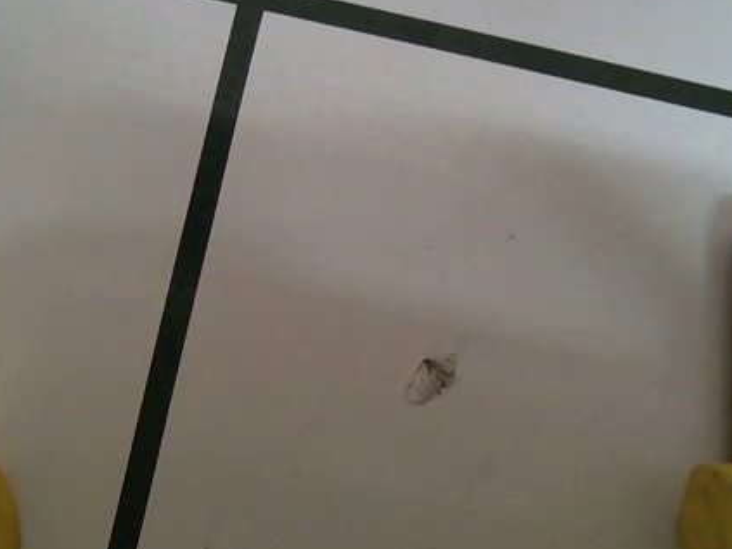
Less than 5.8 cm from the camera: is that where the spot at (424, 151) is? Reply YES or NO.
Answer:
NO.
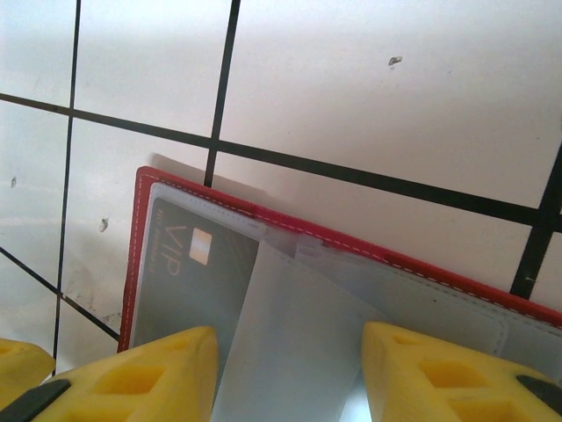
Less than 10 cm from the camera: is that where the spot at (483, 211) is? Reply YES or NO.
Answer:
YES.
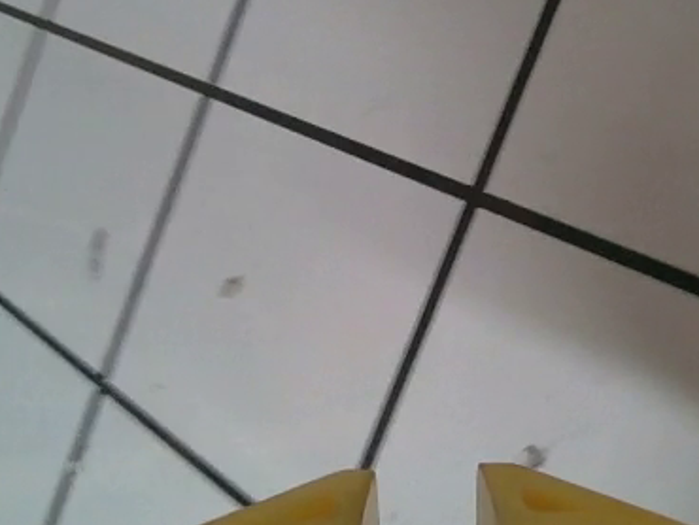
Less than 30 cm from the camera: is that where the spot at (274, 174) is? Reply YES or NO.
Answer:
YES.
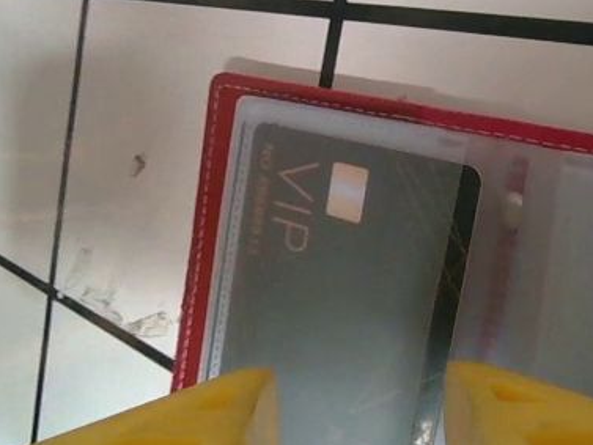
Less than 20 cm from the camera: is that where the spot at (541, 47) is? Reply YES or NO.
Answer:
YES.
